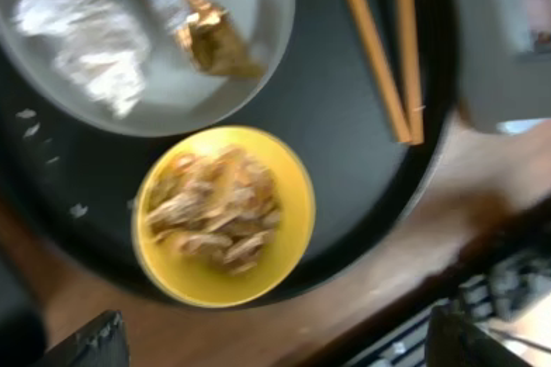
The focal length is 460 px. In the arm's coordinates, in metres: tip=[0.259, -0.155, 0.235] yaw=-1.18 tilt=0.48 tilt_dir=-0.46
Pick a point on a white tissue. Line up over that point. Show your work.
White tissue: at (83, 31)
Spot straight below the gripper: (155, 176)
Error right in the picture ≈ -0.038 m
Error up in the picture ≈ 0.088 m
Picture right, in the arm's axes = (cos(yaw), sin(yaw)) = (cos(-1.18), sin(-1.18)) = (0.381, -0.925)
Picture up, in the arm's axes = (-sin(yaw), cos(yaw)) = (0.925, 0.381)
Move = error right × picture right + error up × picture up = -0.038 × (0.381, -0.925) + 0.088 × (0.925, 0.381) = (0.067, 0.069) m
New position = tip + move = (0.259, -0.155) + (0.067, 0.069) = (0.326, -0.086) m
Distance to move = √(0.067² + 0.069²) = 0.096 m
Lined up already (within 0.02 m)? 0.096 ≥ 0.02, so no
